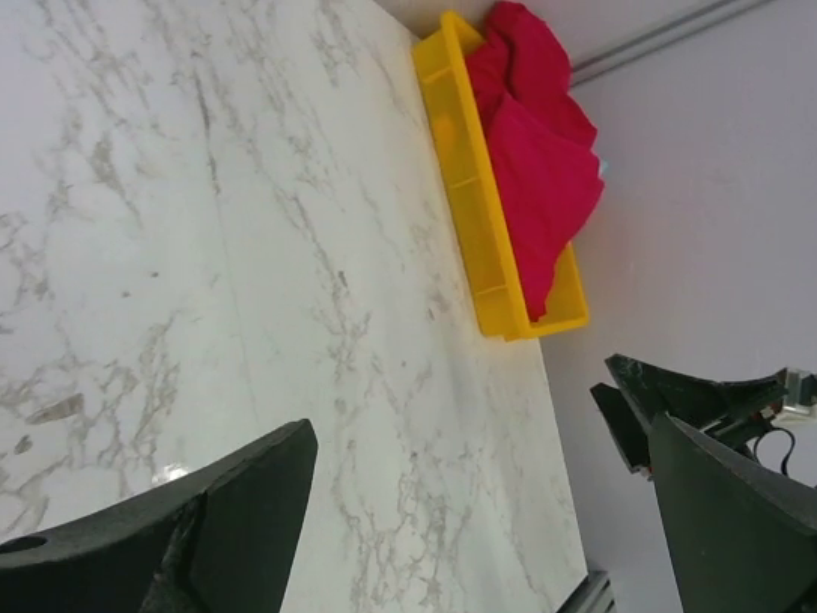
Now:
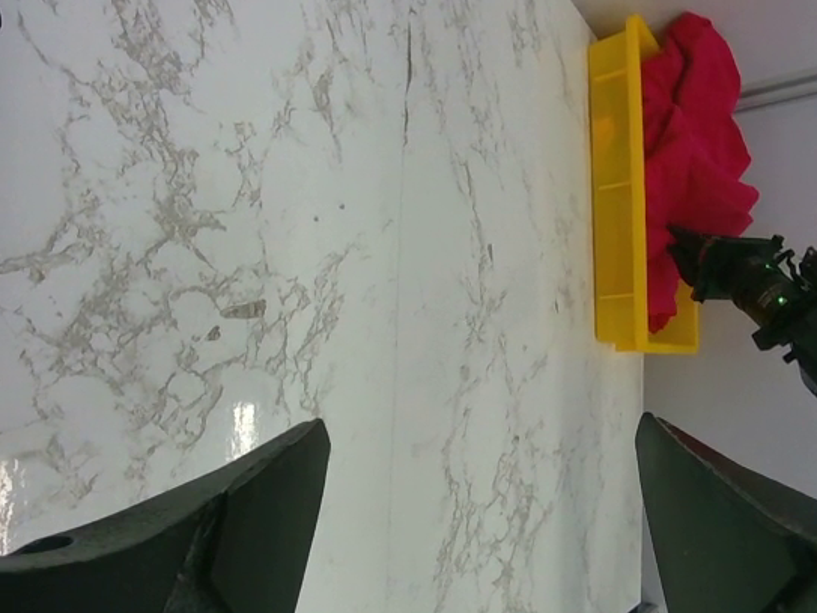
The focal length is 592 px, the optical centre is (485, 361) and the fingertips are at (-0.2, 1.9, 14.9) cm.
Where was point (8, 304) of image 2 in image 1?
out of view
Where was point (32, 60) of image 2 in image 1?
out of view
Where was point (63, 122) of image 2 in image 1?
out of view
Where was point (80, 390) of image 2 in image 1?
out of view
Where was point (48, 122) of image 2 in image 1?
out of view
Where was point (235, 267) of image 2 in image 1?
[34, 368]
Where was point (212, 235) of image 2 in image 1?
out of view
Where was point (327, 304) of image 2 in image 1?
[160, 379]
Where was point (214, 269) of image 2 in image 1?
[6, 378]
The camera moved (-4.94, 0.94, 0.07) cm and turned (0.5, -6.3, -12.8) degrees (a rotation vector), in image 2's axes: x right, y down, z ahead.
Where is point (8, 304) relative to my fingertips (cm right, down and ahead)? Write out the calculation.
Match in image 1: out of view, so can't triangulate
Depth: about 20.9 cm
Right of the camera: about -17.1 cm
Down from the camera: about -2.0 cm
Offset = (right, down, depth) - fingertips = (-17.1, -2.0, 20.9) - (-0.2, 1.9, 14.9) = (-16.9, -3.9, 6.0) cm
Between the fingers? no
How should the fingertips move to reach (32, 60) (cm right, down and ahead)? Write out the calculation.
Match in image 1: out of view, so can't triangulate
Depth: about 21.7 cm
Right of the camera: about -16.8 cm
Down from the camera: about -11.1 cm
Offset = (right, down, depth) - fingertips = (-16.8, -11.1, 21.7) - (-0.2, 1.9, 14.9) = (-16.6, -13.0, 6.8) cm
Between the fingers? no
